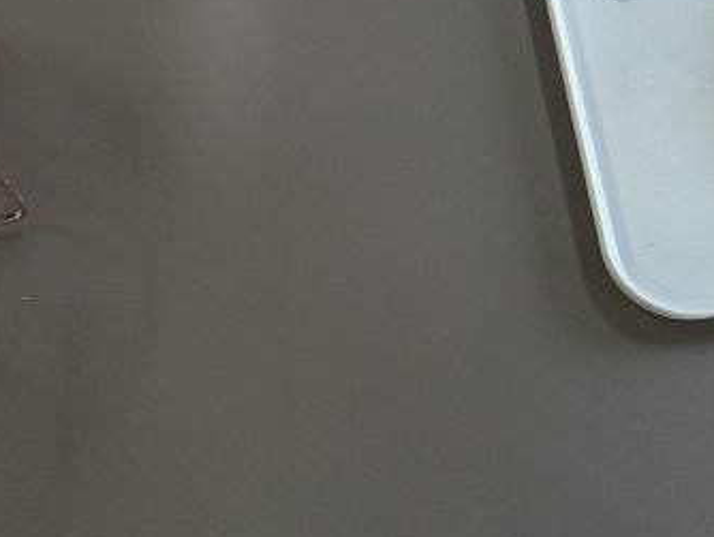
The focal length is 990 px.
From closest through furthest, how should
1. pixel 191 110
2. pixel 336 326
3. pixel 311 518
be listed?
pixel 311 518, pixel 336 326, pixel 191 110

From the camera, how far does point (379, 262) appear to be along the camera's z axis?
16.67 inches

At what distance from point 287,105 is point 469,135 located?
83 mm

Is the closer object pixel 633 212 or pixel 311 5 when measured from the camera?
pixel 633 212

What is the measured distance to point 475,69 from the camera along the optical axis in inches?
17.83

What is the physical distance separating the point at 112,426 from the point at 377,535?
114mm

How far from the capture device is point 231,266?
0.424m

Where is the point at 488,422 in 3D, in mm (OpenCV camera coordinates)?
(53, 62, 400)

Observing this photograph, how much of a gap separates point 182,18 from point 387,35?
0.317 ft

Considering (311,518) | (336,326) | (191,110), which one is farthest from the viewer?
(191,110)

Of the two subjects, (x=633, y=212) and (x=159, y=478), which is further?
(x=633, y=212)

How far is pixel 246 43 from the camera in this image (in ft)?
1.507

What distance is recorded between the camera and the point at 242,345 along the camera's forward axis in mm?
413

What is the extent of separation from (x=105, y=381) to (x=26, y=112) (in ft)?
0.436

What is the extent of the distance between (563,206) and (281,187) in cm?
12.3

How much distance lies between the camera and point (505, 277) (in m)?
0.420

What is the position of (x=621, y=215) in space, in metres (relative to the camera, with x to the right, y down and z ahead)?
(0.113, -0.023, 0.426)

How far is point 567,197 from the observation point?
1.415ft

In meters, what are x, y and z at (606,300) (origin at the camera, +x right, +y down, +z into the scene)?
(0.104, 0.013, 0.416)

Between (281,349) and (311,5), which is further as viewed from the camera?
(311,5)

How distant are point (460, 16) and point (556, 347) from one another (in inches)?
6.42

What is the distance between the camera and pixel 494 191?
17.03 inches

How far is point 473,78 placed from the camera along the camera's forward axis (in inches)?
17.78
